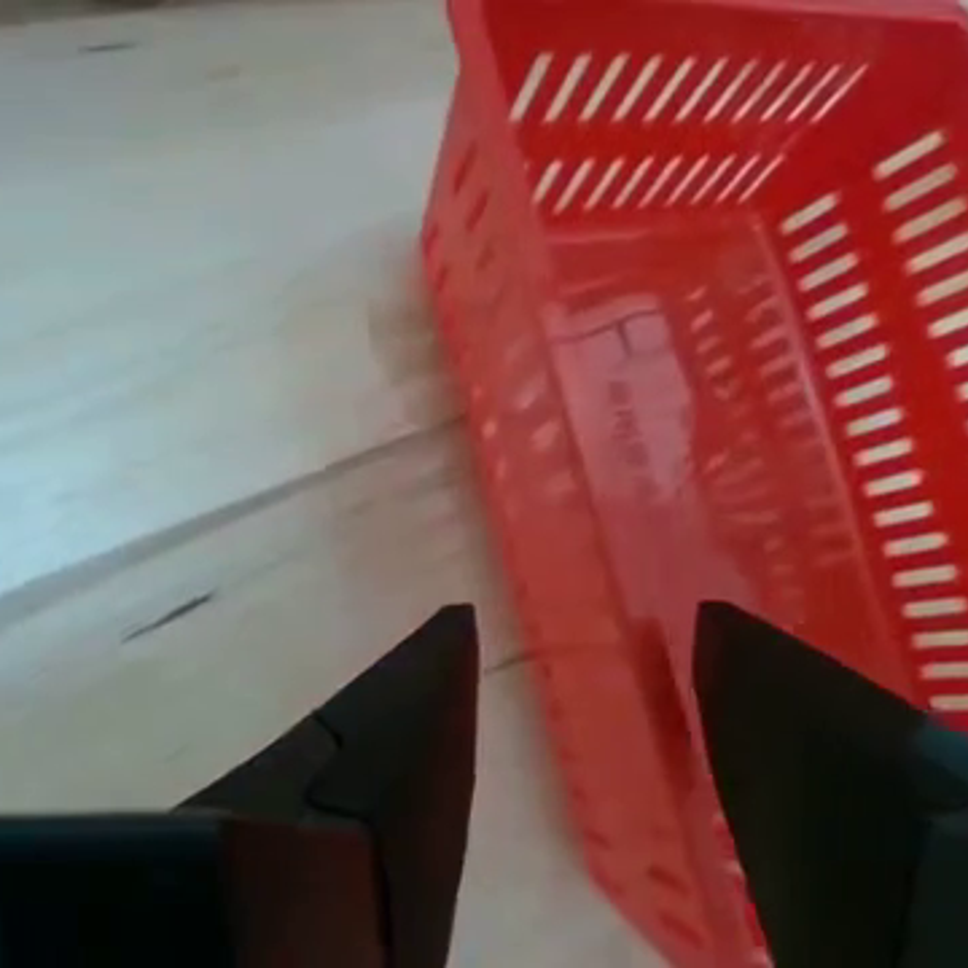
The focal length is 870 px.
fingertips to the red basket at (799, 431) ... right 0.06 m; up 0.00 m; forward 0.09 m
